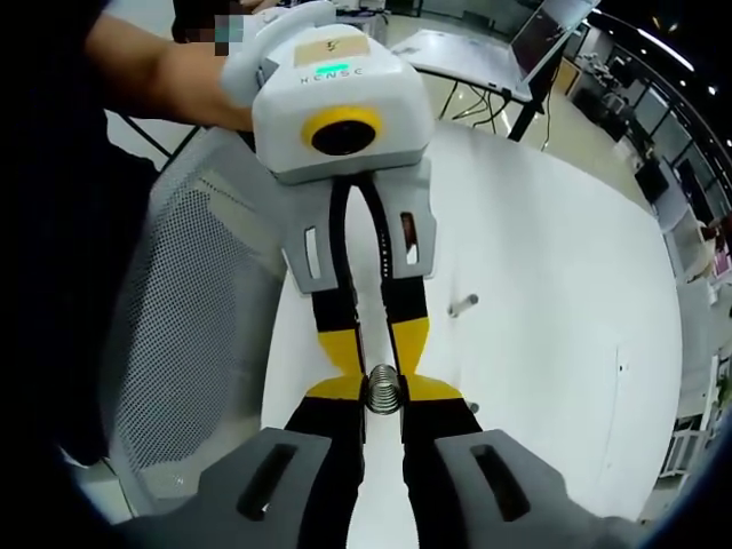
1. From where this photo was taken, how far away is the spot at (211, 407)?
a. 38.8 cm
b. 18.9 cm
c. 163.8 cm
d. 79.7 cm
b
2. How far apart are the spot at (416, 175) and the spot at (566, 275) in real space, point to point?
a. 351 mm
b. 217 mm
a
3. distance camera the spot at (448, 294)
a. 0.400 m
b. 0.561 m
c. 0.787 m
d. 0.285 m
d
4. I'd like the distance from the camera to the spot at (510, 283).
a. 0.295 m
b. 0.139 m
a
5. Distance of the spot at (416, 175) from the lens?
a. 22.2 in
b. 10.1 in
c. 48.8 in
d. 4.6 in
d
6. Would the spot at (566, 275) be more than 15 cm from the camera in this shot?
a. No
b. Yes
b
